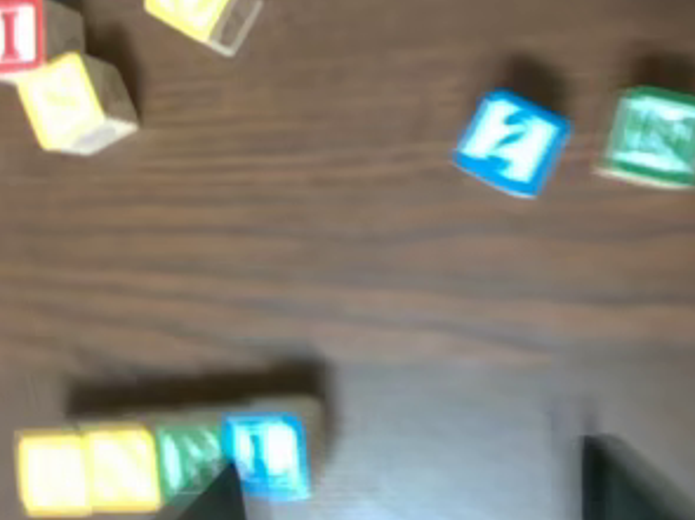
The scene depth at pixel (429, 250) is 307 mm.
Seen from the camera, pixel (109, 1) lies at a depth of 336 mm.
Between pixel (429, 250) and pixel (394, 27), the distance is 92 mm.
The picture puts pixel (102, 151) at a depth of 340 mm.
Pixel (53, 71) appears at a camera distance of 308 mm.
Along the camera's viewing axis, pixel (394, 27) is 305 mm out.
The scene depth at pixel (531, 509) is 302 mm.
The camera is separated from pixel (465, 448) by 307 mm.
